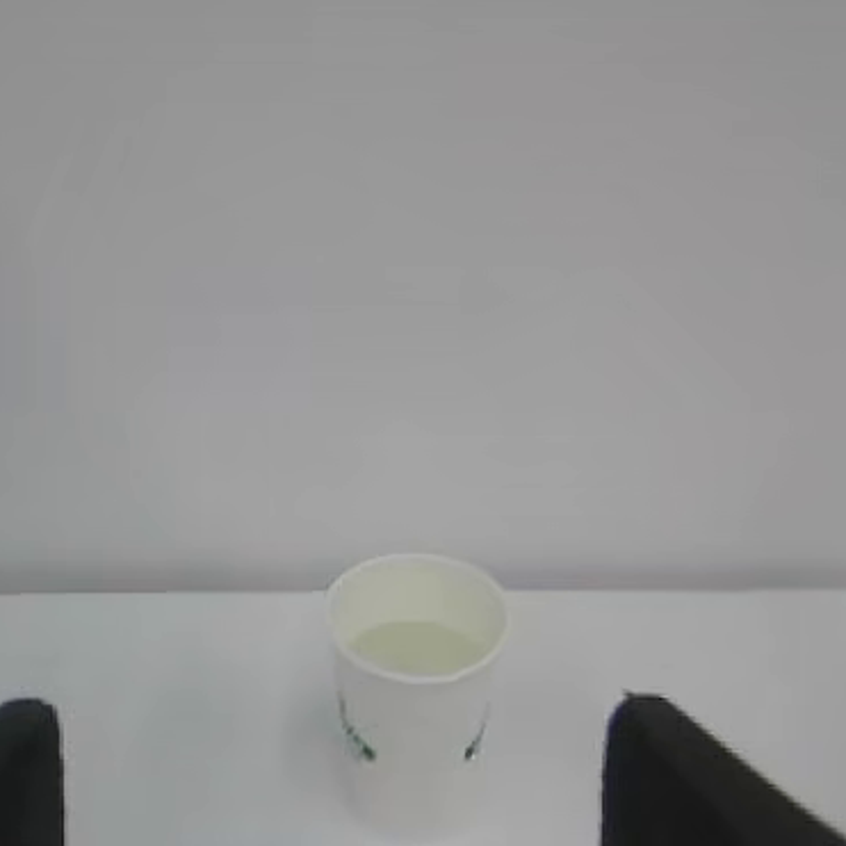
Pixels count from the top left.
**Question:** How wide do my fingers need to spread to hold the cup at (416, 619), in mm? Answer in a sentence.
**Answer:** The estimated width of the cup at (416, 619) is 66mm.

